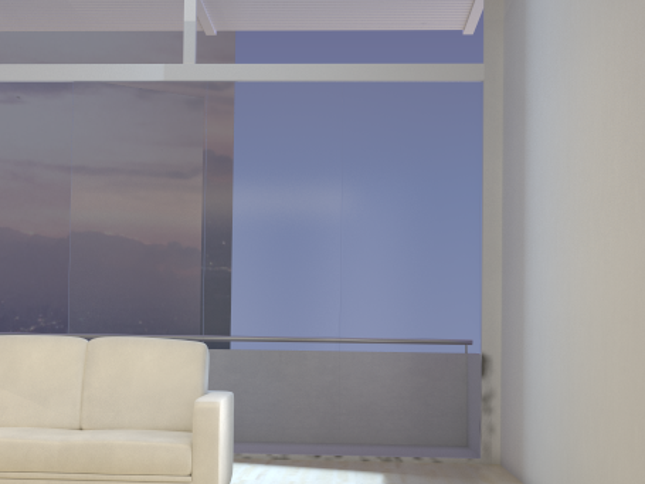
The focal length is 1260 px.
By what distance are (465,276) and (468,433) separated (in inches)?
44.3

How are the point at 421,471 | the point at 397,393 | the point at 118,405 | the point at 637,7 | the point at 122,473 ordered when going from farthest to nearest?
the point at 397,393 → the point at 421,471 → the point at 118,405 → the point at 122,473 → the point at 637,7

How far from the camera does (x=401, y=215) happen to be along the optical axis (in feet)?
29.9

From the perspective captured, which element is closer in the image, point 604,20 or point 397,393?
point 604,20

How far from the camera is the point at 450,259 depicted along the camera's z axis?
909 centimetres

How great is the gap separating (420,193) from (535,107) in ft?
5.84

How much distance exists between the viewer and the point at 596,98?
5.64m

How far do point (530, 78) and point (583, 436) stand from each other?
268 centimetres

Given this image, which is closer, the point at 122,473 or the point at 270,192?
the point at 122,473

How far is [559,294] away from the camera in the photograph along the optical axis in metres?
6.52

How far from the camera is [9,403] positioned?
6466 millimetres

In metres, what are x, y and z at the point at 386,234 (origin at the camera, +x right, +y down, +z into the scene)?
(0.46, -0.05, 9.12)

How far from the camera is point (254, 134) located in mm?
9203

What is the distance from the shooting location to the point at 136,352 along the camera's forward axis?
6574 mm

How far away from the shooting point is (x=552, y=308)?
6745 millimetres

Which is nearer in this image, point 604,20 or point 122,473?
point 604,20

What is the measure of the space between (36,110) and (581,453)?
34.4ft

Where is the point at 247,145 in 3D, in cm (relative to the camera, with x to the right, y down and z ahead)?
(-55, -70, 920)

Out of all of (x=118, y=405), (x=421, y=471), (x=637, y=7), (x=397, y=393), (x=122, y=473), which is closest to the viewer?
(x=637, y=7)

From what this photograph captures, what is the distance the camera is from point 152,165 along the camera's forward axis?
9204 millimetres

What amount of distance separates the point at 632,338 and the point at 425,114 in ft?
15.0

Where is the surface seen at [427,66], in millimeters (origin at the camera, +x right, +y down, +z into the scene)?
(753, -1267, 9188)

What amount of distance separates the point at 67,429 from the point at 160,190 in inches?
121
